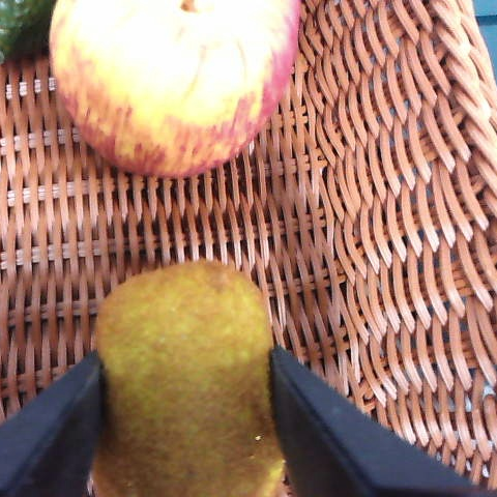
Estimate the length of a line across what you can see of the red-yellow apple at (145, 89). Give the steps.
Real size ≈ 6.4 cm
Edge pixels: (57, 89), (285, 89)
Size in the image = 285 - 57 = 228 px
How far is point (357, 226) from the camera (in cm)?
16.9
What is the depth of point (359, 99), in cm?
16.9
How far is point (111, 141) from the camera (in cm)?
13.4
